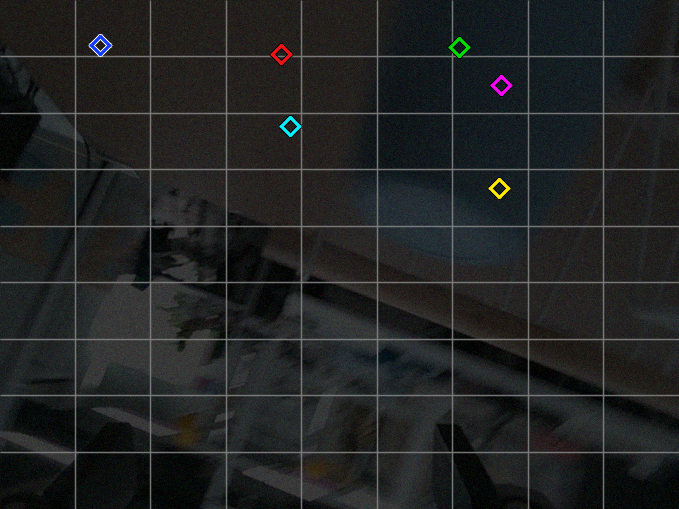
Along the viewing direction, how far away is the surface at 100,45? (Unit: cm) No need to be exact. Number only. 47
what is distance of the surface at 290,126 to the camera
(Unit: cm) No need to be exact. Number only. 50
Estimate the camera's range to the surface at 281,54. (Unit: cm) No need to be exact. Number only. 39
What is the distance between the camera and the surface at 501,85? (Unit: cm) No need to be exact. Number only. 12
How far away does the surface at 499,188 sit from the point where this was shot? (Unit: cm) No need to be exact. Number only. 12
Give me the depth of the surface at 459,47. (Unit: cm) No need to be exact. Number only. 13
